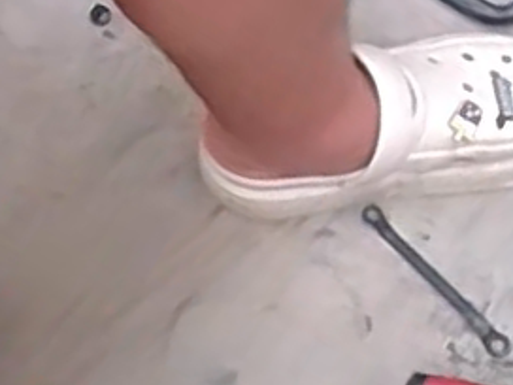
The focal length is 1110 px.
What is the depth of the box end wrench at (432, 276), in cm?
77.3
